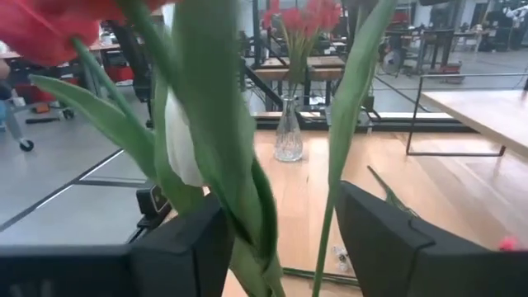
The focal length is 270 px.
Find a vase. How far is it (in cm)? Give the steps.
Pixel: (289, 143)
Edges: (287, 161), (294, 99)
Size in pixels = √((294 - 287)² + (161 - 99)²) = 62 px
Real size ≈ 13.9 cm
Depth = focal length · real size / size in pixels = 270 · 13.9 / 62 = 60.5 cm
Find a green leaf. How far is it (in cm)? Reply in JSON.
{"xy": [140, 152], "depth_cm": 11.7}
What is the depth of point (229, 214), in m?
0.089
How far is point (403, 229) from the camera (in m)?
0.066
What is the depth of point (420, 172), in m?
0.554
